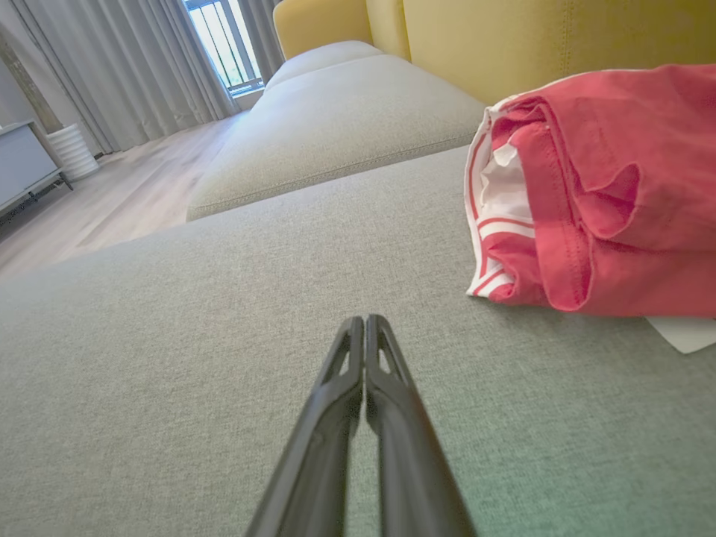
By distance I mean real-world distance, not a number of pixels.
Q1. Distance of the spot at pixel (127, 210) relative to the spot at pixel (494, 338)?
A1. roughly 84.0 inches

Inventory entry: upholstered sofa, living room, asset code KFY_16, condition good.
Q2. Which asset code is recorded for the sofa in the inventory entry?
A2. KFY_16

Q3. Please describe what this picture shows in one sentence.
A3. A gripper with two slender jaws points across a grey upholstered sofa with yellow backrests, on which a folded red garment with white trim lies, while curtains and a window are visible in the background.

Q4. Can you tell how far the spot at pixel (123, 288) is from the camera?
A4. roughly 11.8 inches

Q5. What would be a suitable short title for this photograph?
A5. Red Garment on a Grey Sofa

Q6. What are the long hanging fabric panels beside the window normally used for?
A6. They are normally used to block light and provide privacy.

